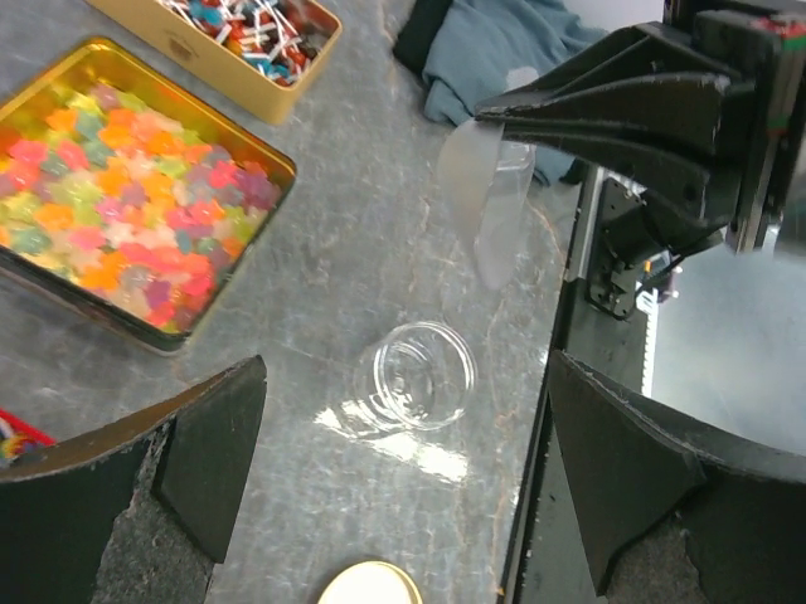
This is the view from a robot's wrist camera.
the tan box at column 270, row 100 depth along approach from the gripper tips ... 32 centimetres
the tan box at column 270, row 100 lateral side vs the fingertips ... left
